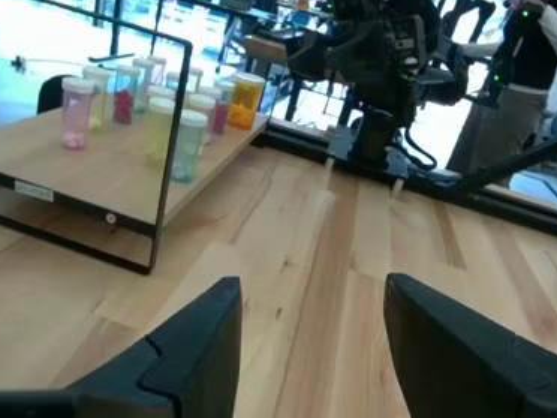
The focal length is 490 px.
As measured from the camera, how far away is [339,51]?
524mm

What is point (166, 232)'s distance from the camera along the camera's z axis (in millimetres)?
453

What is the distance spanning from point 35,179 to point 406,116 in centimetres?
50.2

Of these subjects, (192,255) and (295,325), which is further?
(192,255)

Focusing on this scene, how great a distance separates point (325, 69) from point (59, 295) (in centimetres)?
38.5

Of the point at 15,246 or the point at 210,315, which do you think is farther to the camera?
the point at 15,246

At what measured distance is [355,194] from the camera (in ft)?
2.212

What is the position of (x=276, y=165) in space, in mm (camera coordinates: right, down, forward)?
(-3, -61, 692)

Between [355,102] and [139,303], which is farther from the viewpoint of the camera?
[355,102]

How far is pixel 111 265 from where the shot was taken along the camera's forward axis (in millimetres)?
385

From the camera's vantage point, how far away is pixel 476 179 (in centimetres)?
75.8

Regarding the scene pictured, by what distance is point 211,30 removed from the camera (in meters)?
3.308

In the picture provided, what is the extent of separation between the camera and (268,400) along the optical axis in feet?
1.001

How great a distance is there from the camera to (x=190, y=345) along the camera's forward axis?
0.071m

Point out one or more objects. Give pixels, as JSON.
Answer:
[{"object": "person", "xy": [545, 30]}]

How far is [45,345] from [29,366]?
1.9 cm

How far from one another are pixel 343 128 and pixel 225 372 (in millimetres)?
801

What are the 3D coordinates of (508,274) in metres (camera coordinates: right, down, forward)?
(0.268, 0.077, 0.567)
